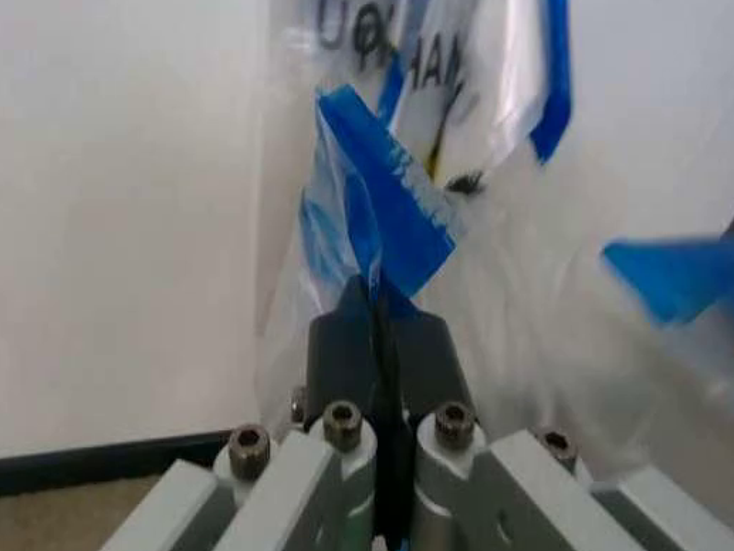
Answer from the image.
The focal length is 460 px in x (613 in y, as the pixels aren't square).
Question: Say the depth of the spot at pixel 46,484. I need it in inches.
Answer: About 21.0 inches from the camera.

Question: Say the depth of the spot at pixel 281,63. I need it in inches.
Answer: About 14.7 inches from the camera.

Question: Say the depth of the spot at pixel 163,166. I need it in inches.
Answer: About 15.8 inches from the camera.

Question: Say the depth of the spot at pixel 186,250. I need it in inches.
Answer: About 17.6 inches from the camera.

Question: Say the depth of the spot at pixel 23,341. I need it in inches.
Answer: About 17.3 inches from the camera.

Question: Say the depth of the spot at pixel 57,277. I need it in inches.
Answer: About 16.5 inches from the camera.

